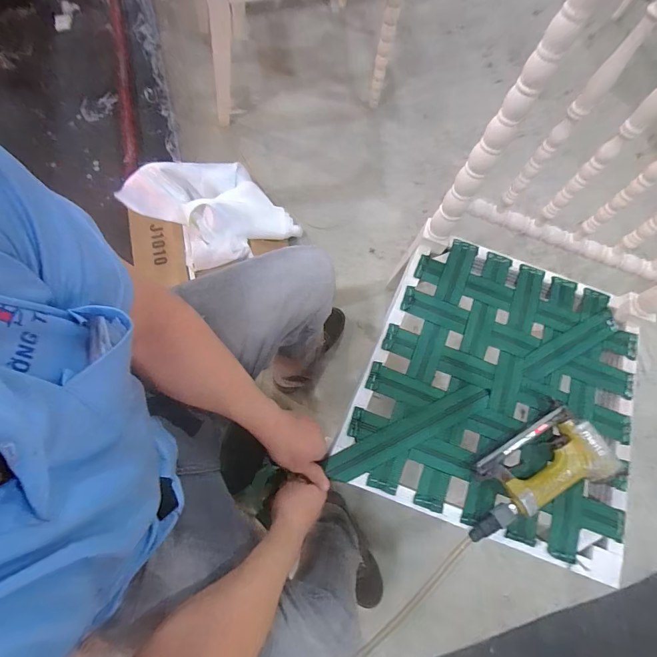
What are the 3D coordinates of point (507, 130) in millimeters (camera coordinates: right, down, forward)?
(224, -247, 466)

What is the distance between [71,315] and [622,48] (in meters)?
0.547

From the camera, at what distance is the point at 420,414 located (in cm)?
60.3

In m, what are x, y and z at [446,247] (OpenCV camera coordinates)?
(0.214, -0.146, 0.673)

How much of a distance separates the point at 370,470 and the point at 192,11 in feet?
4.985

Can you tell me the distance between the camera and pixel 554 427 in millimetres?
596

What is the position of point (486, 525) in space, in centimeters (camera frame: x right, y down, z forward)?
(23.0, 28.6, 54.1)

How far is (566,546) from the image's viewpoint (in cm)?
56.0

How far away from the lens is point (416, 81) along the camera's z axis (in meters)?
1.271

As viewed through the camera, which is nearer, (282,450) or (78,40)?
(282,450)

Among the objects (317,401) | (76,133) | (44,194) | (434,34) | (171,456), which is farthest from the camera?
(434,34)

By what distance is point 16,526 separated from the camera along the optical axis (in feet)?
0.642

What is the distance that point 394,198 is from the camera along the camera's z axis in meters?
1.180

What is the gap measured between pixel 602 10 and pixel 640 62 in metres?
0.075

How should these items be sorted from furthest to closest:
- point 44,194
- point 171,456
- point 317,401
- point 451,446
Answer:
point 317,401 → point 451,446 → point 171,456 → point 44,194

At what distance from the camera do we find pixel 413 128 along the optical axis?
1239 millimetres

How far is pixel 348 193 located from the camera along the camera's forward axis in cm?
118.2

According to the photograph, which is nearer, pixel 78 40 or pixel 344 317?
pixel 344 317

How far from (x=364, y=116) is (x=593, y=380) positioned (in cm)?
105.7

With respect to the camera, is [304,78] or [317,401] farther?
[304,78]

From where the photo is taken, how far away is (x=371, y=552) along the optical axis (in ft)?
3.067

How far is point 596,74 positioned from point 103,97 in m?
1.384

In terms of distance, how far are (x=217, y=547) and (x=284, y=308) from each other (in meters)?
0.320
